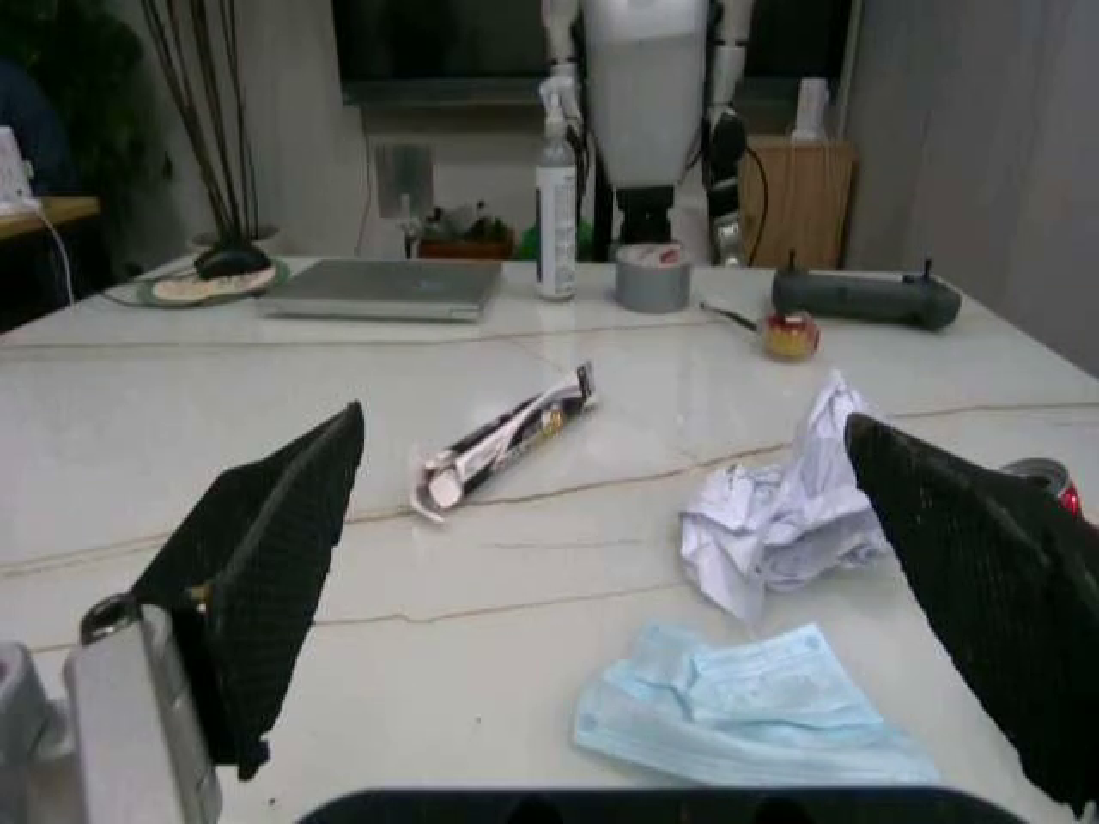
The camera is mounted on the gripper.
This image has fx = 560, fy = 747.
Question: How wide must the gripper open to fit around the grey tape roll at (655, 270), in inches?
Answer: Approximately 3.7 in.

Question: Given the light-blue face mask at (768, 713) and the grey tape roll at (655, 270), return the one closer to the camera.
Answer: The light-blue face mask.

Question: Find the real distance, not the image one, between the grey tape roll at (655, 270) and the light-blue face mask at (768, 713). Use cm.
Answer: Looks like 51.6 cm.

